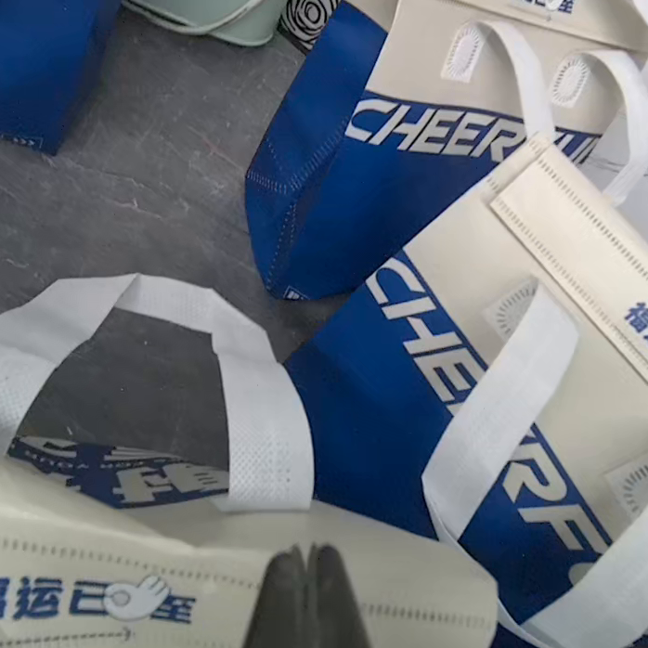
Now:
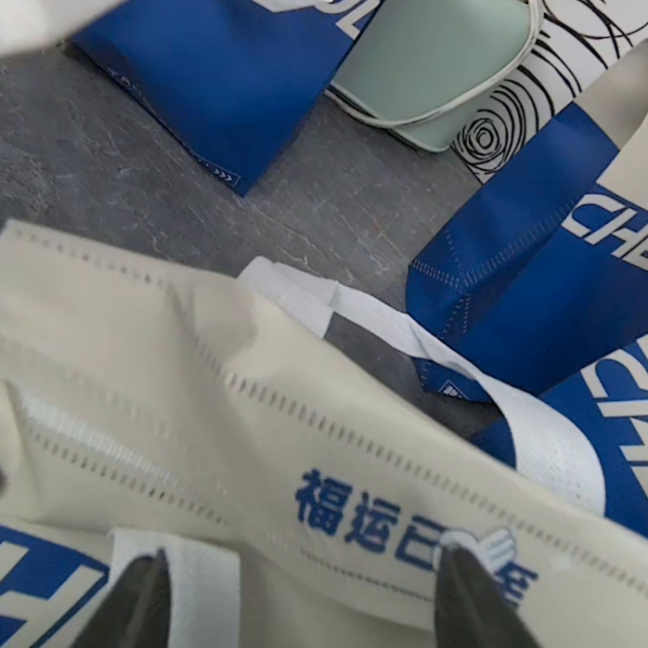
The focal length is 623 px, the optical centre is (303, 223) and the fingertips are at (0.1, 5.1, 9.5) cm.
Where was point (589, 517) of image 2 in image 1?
[223, 549]
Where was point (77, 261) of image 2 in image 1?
out of view
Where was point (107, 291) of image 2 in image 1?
out of view
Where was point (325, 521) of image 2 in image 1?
out of view
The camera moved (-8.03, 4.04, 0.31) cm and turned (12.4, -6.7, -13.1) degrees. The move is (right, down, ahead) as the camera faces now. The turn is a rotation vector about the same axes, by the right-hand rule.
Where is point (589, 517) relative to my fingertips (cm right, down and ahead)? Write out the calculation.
Same point in image 1: (223, 549)
Lens distortion: small
Corrected for the turn = (223, 549) rotated by (-12.4, 6.7, 13.1) degrees = (192, 714)
Parallax in x = 192 - 589 = -397 px
Pixels from centre = 192 - 303 = -111 px
Depth = (focal length * move right - pixels from centre * move ahead) / parallax = (623 * (-8.03) - (-111) * 0.31) / (-397) = (-5002.69 - (-34.41)) / (-397) = -4968.28 / (-397) = 12.5 cm
Right of the camera ≈ 5.8 cm
Down from the camera ≈ 5.5 cm
From the fingertips = (right, down, depth) - fingertips = (5.8, 5.5, 12.5) - (0.1, 5.1, 9.5) = (5.7, 0.4, 3.0) cm
Would closing now pinch that exact spot? no
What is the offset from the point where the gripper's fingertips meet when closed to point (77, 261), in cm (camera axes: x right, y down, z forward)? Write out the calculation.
Same point in image 1: out of view, so can't triangulate
Depth ≈ 11.6 cm
Right of the camera = (x - centre x) * depth / focal length = (77 - 303) * 11.6 / 623 = -4.2 cm
Down from the camera = (y - centre y) * depth / focal length = (261 - 223) * 11.6 / 623 = 0.7 cm
From the fingertips = (right, down, depth) - fingertips = (-4.2, 0.7, 11.6) - (0.1, 5.1, 9.5) = (-4.3, -4.4, 2.1) cm
Would closing now pinch that exact spot? no
